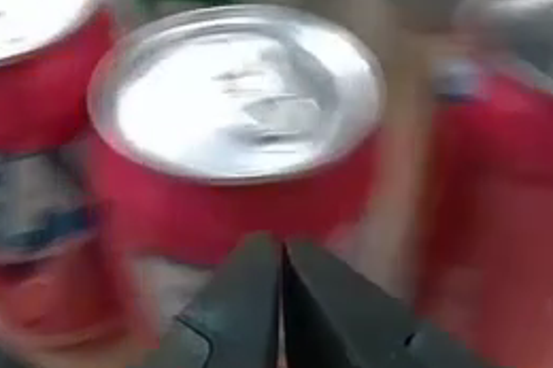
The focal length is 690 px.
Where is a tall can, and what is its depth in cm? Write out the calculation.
Pixel: (237, 94)
Endpoints: (101, 197), (381, 103)
Apparent span = sqrt((381 - 101)**2 + (197 - 103)**2) = 295 px
Real span ~ 5.9 cm
Depth = focal length * real span / apparent span = 690 * 5.9 / 295 = 13.8 cm
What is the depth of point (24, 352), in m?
0.220
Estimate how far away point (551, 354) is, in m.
0.186
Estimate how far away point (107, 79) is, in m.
0.142
